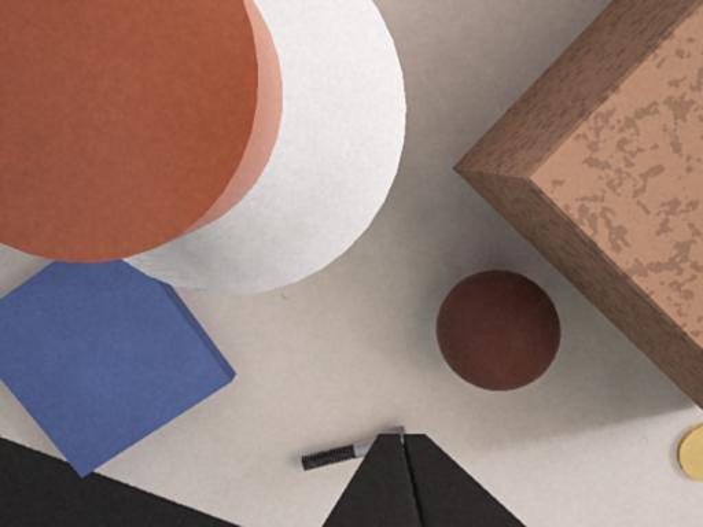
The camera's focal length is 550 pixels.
(1) Which of the bottle at 197,132 or point 142,384 is the shorter distance from the camera?
Solution: The bottle at 197,132
(2) Along the viewing direction, how far away is point 466,417?
Solution: Around 21.1cm
(3) Measure the straight-line distance from the bolt at 343,452 to the ball at 497,330.
Solution: Around 8.2cm
